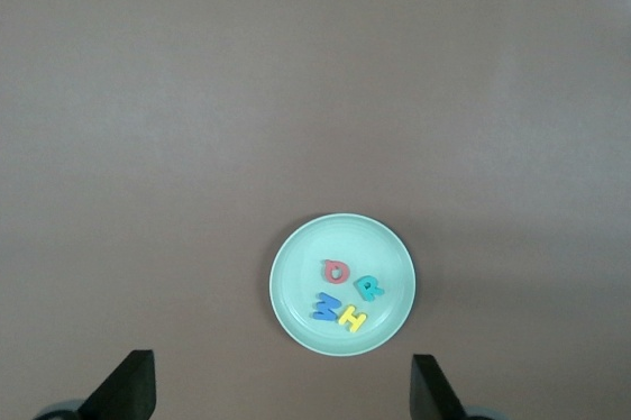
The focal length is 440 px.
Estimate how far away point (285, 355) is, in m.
0.629
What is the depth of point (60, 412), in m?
0.108
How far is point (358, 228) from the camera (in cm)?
60.4
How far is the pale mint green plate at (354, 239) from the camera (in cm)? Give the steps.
True size ≈ 19.9 cm
Edge pixels: (270, 284), (414, 284)
Size in the image = 414 − 270 = 144 px
Depth = focal length × true size ÷ size in the image = 440 × 19.9 ÷ 144 = 60.8 cm
